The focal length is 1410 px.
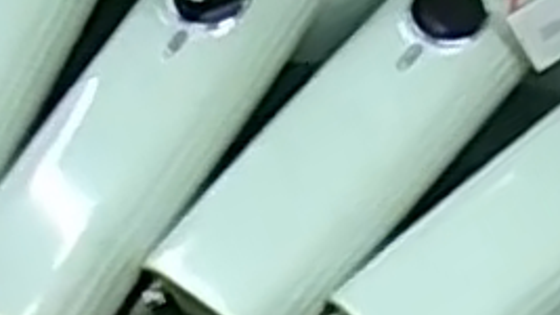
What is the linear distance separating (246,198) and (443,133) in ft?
0.17

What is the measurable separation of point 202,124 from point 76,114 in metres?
0.03

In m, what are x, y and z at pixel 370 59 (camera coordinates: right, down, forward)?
(0.023, -0.025, 0.358)

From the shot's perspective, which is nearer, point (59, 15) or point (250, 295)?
point (250, 295)

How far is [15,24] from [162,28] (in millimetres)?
39

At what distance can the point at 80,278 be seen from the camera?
13.01 inches

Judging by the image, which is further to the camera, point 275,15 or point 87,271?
point 275,15

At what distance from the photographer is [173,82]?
357 mm

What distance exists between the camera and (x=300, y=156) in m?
0.35

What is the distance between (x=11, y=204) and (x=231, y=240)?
0.175ft

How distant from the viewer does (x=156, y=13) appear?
0.36 meters

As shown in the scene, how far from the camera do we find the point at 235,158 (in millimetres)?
354

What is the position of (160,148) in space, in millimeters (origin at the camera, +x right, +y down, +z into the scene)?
(-29, -2, 349)

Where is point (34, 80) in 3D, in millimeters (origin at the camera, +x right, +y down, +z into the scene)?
(-62, -20, 365)

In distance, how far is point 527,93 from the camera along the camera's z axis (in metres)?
0.37

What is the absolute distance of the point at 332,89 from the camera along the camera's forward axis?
0.36 metres

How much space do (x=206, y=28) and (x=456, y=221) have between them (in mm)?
82

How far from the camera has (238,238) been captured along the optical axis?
343 mm

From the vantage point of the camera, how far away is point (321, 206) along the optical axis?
34.2 cm

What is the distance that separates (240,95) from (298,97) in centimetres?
1.5

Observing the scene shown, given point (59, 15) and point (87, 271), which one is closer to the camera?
point (87, 271)
